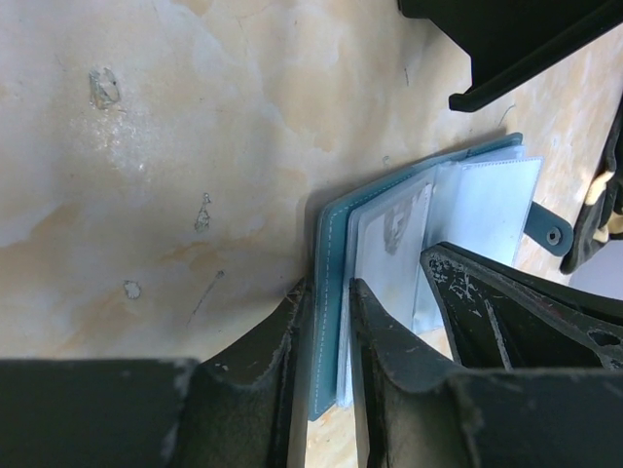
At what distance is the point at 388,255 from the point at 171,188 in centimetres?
9.7

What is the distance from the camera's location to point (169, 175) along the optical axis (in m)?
0.102

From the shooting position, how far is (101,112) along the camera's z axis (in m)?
0.087

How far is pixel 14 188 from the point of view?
0.081 meters

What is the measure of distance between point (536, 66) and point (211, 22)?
0.082 metres

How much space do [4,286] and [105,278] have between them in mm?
19

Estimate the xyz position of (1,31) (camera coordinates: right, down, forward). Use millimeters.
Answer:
(-52, -34, 72)

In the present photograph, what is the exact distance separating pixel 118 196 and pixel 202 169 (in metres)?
0.021

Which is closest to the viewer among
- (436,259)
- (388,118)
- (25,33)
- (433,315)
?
(25,33)

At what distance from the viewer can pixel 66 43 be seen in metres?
0.078

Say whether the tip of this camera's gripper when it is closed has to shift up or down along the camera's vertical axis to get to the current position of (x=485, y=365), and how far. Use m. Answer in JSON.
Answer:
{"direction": "down", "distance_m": 0.037}

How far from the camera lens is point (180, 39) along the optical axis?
92mm

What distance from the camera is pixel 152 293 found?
4.33 inches

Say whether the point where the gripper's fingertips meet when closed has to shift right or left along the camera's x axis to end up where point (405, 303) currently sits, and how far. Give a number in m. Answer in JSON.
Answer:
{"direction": "right", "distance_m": 0.038}

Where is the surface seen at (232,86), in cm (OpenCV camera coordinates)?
(-2.0, -3.7, 10.5)

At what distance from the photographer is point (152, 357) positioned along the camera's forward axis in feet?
0.384

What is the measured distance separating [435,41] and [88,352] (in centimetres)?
15.4

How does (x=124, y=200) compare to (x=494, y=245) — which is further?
(x=494, y=245)

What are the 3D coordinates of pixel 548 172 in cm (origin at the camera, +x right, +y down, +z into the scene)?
(18.6, -4.9, 32.0)

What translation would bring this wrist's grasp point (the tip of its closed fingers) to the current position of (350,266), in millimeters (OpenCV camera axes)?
(8, -7, 6)

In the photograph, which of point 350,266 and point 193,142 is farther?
point 350,266

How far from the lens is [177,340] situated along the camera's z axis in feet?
0.398

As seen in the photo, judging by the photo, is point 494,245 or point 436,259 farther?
point 494,245

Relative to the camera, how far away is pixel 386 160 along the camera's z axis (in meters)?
0.162

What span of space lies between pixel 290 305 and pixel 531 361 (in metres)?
0.106

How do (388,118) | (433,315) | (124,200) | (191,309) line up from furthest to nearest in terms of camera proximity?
(433,315), (388,118), (191,309), (124,200)

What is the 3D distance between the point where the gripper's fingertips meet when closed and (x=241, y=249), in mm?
39
